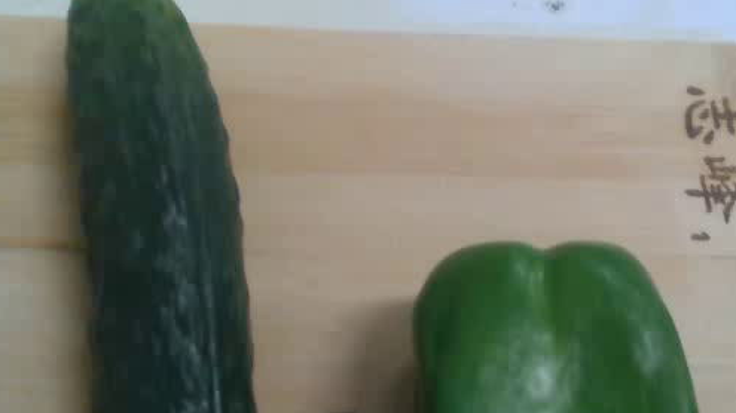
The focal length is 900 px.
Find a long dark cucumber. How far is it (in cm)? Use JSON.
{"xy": [173, 394], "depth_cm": 20.3}
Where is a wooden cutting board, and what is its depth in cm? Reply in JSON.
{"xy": [387, 150], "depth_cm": 26.4}
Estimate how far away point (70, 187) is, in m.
0.250
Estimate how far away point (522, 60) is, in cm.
27.5
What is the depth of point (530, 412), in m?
0.196
